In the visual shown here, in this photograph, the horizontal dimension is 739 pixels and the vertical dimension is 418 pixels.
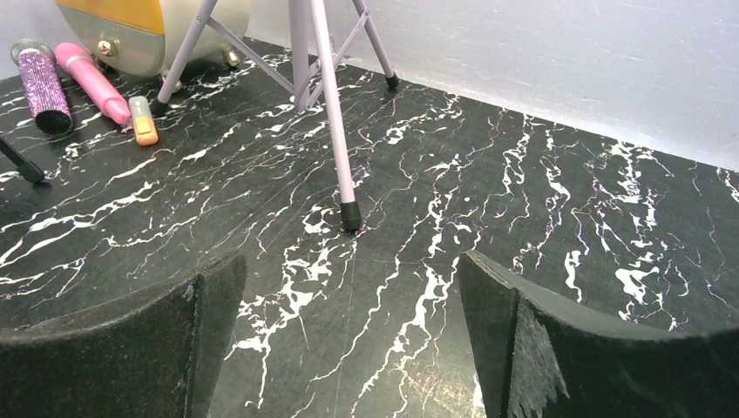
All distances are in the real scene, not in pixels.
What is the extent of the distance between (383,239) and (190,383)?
0.902 ft

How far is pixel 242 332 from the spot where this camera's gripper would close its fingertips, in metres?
0.180

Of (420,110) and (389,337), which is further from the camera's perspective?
(420,110)

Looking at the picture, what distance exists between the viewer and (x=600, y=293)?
33.6cm

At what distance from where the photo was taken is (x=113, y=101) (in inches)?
18.96

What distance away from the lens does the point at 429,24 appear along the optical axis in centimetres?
61.1

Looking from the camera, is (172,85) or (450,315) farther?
(172,85)

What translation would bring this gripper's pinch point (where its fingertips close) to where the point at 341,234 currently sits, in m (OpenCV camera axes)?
(-0.020, 0.004, 0.221)

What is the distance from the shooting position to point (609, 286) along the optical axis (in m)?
0.343

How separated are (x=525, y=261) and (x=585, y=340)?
317mm

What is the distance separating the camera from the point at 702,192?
46.3cm

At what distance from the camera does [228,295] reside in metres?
0.130

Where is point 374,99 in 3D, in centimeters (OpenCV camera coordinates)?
(0.6, -17.7, 59.0)

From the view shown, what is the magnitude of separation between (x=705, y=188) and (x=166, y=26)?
71.0 cm

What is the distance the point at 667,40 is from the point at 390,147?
382mm

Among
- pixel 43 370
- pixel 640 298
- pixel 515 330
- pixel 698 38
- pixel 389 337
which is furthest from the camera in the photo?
pixel 698 38

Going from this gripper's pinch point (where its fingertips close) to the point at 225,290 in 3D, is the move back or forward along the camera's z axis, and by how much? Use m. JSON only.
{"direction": "back", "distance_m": 0.022}

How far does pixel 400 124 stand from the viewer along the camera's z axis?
0.539m

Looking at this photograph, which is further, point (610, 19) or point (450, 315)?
point (610, 19)

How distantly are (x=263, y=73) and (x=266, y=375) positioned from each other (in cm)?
52.1

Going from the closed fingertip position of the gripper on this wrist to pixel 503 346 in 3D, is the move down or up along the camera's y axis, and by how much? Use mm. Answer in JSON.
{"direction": "down", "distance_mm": 18}

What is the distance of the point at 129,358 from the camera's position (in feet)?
0.249

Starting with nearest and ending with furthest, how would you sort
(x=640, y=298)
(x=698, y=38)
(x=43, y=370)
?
(x=43, y=370)
(x=640, y=298)
(x=698, y=38)

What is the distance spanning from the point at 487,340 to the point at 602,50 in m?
0.563

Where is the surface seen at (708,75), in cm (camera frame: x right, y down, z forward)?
(43.4, -17.6, 47.9)

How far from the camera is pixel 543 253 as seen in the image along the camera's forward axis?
1.210 ft

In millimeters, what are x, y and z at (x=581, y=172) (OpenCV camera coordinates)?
(270, -51, 479)
